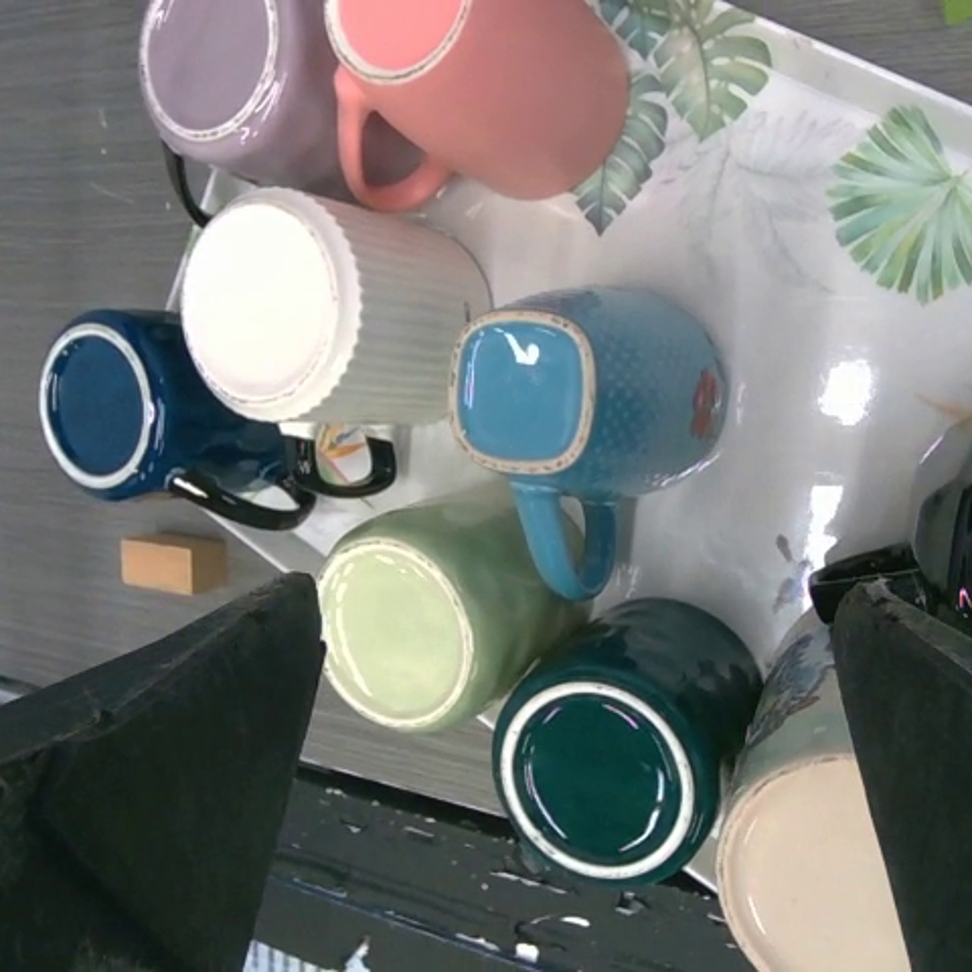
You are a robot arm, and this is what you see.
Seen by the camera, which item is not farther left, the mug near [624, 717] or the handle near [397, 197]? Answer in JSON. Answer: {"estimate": "the mug"}
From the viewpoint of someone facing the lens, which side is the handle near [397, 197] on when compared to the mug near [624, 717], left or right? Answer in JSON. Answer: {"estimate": "right"}
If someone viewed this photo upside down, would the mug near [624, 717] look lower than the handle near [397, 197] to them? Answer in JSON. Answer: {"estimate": "no"}
